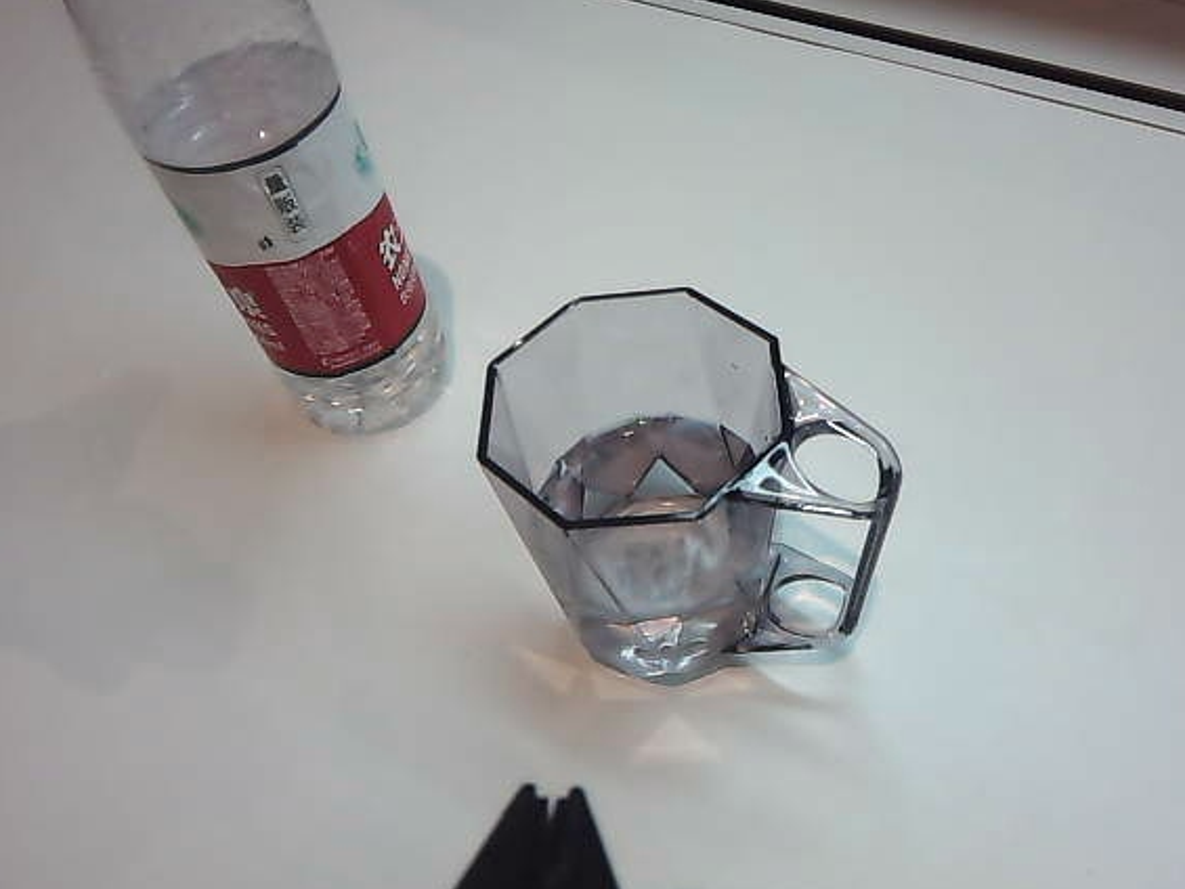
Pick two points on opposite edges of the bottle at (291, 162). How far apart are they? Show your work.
Actual span ≈ 5.9 cm
Edges: (178, 213), (360, 132)
Span in pixels = sqrt((360 - 178)^2 + (213 - 132)^2) = 199 px
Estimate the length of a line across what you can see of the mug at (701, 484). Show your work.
Actual span ≈ 12.5 cm
Edges: (593, 296), (796, 648)
Span in pixels = sqrt((796 - 593)^2 + (648 - 296)^2) = 406 px
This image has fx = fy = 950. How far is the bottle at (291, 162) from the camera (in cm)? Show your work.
Depth = focal length * actual span / span in pixels = 950 * 5.9 / 199 = 28.2 cm
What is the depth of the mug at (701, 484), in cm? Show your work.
Depth = focal length * actual span / span in pixels = 950 * 12.5 / 406 = 29.2 cm
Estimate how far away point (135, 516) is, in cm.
36.4
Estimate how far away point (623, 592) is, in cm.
25.0
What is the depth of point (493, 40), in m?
0.548
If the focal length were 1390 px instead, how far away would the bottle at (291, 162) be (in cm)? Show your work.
Depth = focal length * actual span / span in pixels = 1390 * 5.9 / 199 = 41.2 cm
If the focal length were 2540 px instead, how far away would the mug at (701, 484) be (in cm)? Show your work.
Depth = focal length * actual span / span in pixels = 2540 * 12.5 / 406 = 78.2 cm
